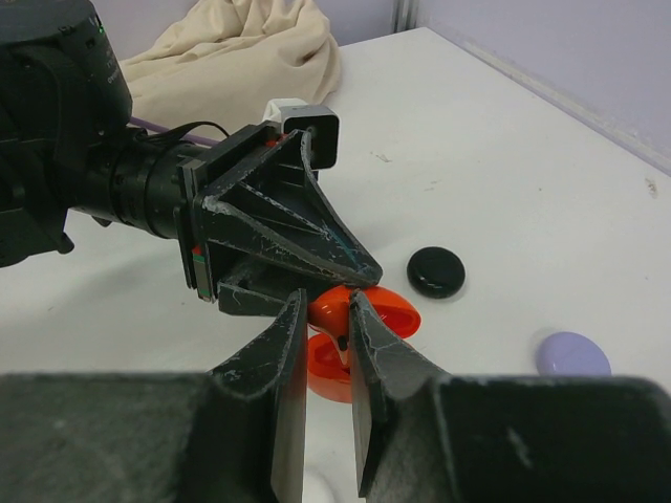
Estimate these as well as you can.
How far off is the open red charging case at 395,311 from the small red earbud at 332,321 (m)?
0.029 meters
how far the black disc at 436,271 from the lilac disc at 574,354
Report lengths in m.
0.116 meters
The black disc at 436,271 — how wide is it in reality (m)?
0.048 meters
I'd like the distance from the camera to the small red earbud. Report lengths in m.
0.147 meters
